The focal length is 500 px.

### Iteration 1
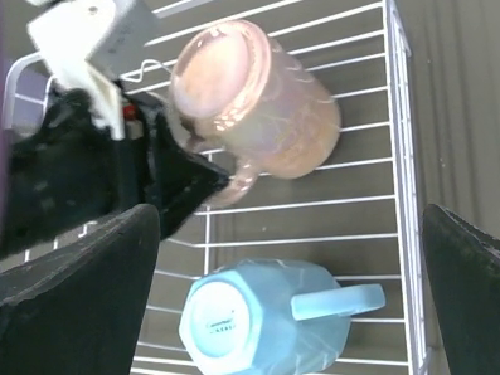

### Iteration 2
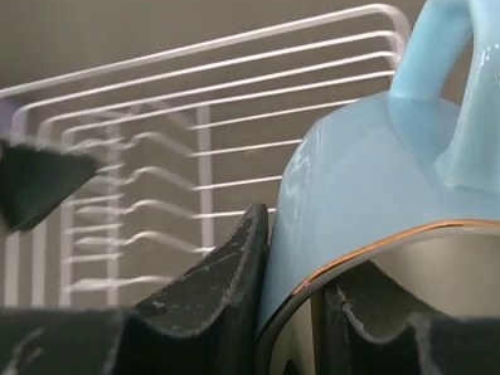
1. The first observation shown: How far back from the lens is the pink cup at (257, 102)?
Approximately 11.4 inches
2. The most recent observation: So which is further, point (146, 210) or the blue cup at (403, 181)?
Point (146, 210)
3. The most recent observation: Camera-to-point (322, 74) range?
Approximately 18.3 inches
